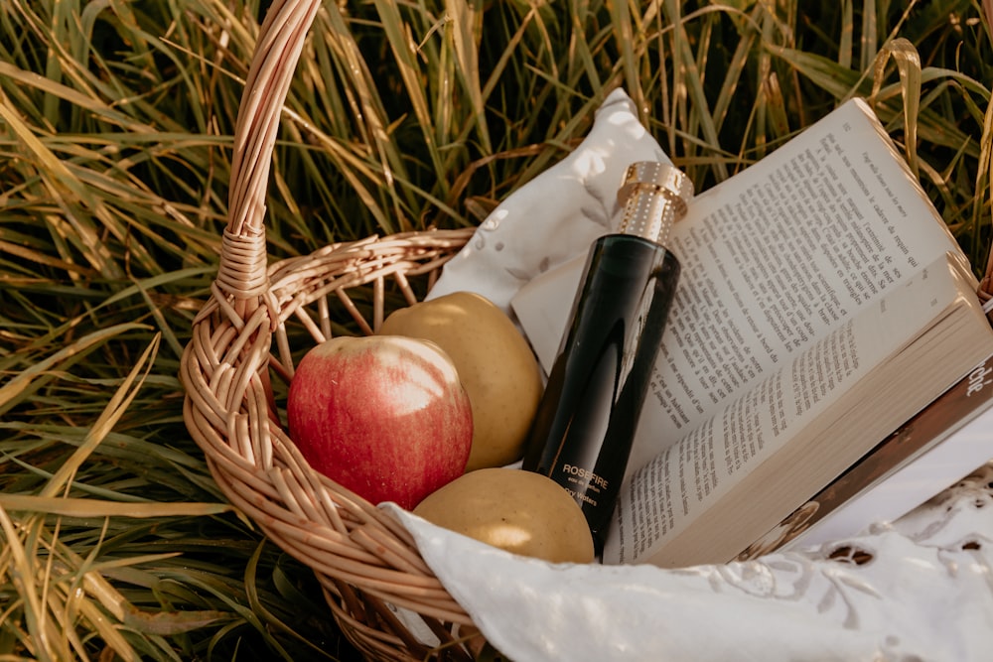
Is the gold bottle cap near (653, 199) nearer than 0.8 m to the camera or not? Return a boolean.
True
Compute the depth of the red apple near (380, 417) in camera coordinates. (Unit: m) No need to be exact. Reply in plain English.
Close to 0.48 m.
Given the spot at (947, 345) and the yellow pear near (481, 369), return the one farther from the camera. Reply in plain English.
The yellow pear near (481, 369) is the farther one.
Can you tell how far the book page near (769, 266) is from the camera, in m? No need to be exact. Reply in plain English.
That's 0.55 m.
